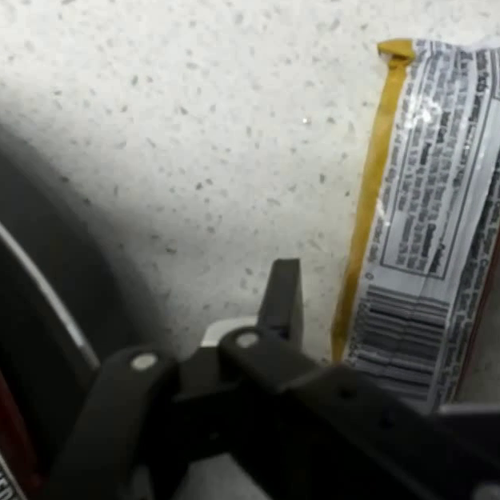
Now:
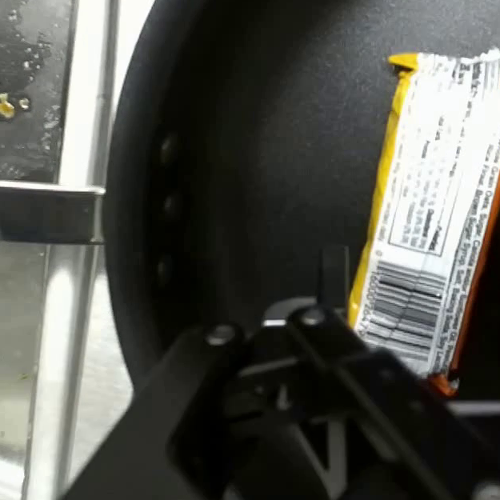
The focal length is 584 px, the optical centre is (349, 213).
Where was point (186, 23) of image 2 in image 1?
out of view
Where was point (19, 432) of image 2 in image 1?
out of view
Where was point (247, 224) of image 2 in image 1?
out of view
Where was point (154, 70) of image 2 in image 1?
out of view
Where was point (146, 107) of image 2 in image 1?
out of view
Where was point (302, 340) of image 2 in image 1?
on the gripper
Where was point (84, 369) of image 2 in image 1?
out of view
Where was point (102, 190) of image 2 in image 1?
out of view
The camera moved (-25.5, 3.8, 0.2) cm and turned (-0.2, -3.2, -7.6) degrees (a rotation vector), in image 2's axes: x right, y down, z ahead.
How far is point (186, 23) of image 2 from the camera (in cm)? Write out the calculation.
In image 1: out of view, so can't triangulate
Estimated depth ≈ 15.6 cm
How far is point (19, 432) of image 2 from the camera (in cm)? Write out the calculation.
In image 1: out of view, so can't triangulate
Estimated depth ≈ 40.8 cm
